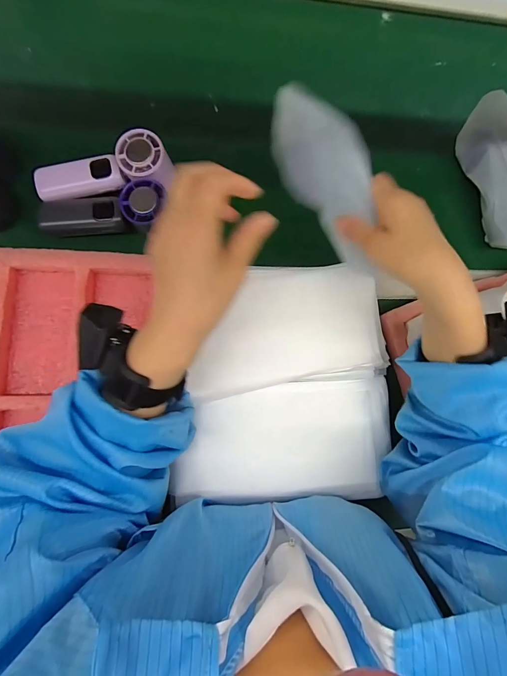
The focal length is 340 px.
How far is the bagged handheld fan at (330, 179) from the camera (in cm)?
32.2
